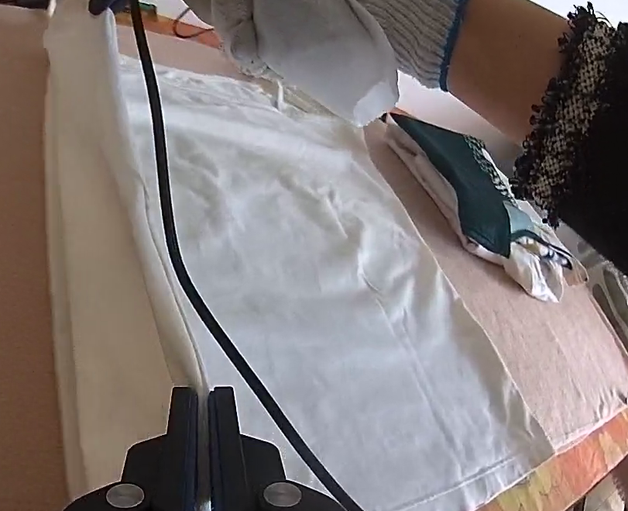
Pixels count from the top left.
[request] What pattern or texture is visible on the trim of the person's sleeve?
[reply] Black-and-white woven, with frayed edges
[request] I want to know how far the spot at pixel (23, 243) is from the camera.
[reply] 192 mm
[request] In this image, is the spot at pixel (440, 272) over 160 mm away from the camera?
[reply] Yep
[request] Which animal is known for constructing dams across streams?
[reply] The beaver
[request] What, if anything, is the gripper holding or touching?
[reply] The edge of a white cloth
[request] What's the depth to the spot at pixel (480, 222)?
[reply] 436 mm
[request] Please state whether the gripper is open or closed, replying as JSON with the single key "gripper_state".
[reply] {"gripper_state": "closed"}
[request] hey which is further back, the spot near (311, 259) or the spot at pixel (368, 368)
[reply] The spot near (311, 259)
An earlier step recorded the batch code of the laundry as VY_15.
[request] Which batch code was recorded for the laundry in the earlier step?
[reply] VY_15
